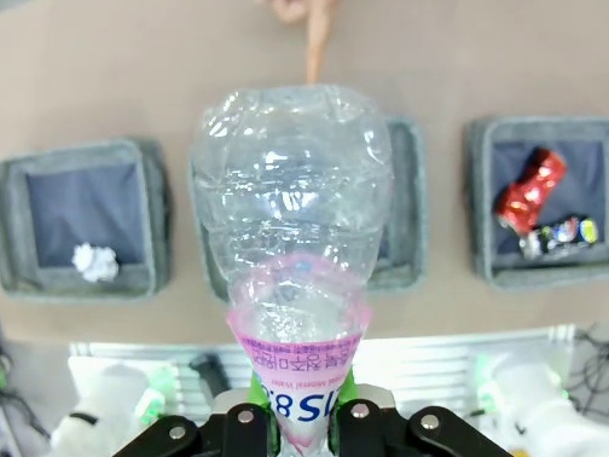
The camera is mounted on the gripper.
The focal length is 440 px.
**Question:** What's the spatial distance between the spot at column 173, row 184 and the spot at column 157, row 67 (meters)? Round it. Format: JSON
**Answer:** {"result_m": 0.18}

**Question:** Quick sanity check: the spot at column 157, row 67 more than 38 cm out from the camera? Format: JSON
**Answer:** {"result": true}

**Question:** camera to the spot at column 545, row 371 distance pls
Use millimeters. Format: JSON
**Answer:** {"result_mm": 728}

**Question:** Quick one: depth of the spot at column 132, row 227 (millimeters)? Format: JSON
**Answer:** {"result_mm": 632}

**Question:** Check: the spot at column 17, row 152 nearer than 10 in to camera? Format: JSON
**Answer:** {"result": false}

